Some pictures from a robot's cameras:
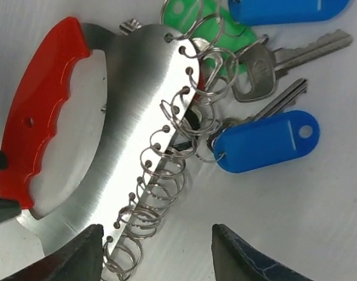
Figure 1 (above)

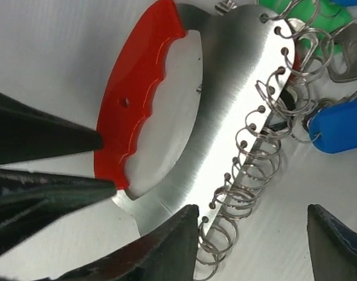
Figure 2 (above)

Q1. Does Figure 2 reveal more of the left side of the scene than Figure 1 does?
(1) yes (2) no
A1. 1

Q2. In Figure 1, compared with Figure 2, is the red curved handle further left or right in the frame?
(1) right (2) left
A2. 2

